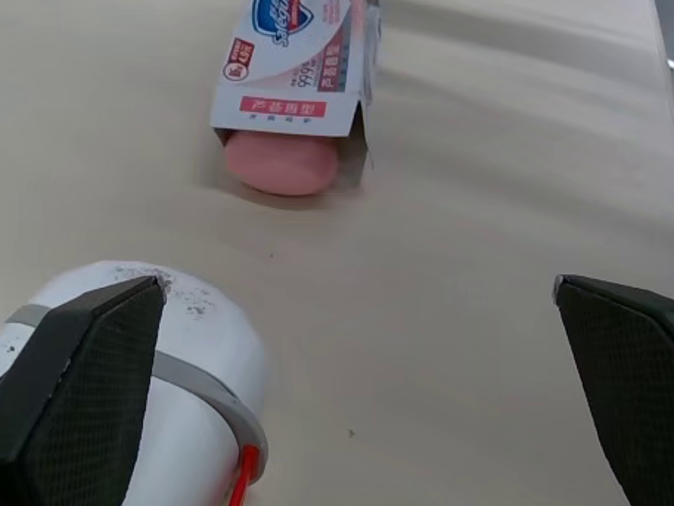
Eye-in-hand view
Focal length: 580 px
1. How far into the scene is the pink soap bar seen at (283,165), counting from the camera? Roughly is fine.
Approx. 23cm.
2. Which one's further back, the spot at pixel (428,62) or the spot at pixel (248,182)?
The spot at pixel (428,62).
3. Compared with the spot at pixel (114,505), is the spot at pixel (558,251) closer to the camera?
No.
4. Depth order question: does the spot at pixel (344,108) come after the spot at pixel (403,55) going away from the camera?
No.
